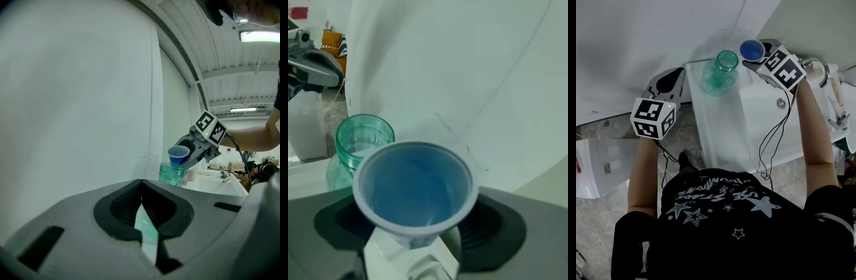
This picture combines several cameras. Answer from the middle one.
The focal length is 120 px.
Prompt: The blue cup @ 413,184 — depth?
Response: The photo places the blue cup @ 413,184 at a depth of 10.2 centimetres.

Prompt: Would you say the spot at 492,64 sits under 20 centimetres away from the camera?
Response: Yes

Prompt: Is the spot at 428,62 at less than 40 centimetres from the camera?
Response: Yes

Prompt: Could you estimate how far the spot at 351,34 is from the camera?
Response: From where the picture was taken, the spot at 351,34 is about 81.2 centimetres away.

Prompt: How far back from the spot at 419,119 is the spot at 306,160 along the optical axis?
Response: The distance from the camera to the spot at 306,160 exceeds that to the spot at 419,119 by 52.4 centimetres.

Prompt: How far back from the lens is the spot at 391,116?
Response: Relative to the camera, the spot at 391,116 sits at a depth of 32.2 centimetres.

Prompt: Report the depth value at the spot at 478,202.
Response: The spot at 478,202 lies at roughly 6.7 centimetres from the camera.

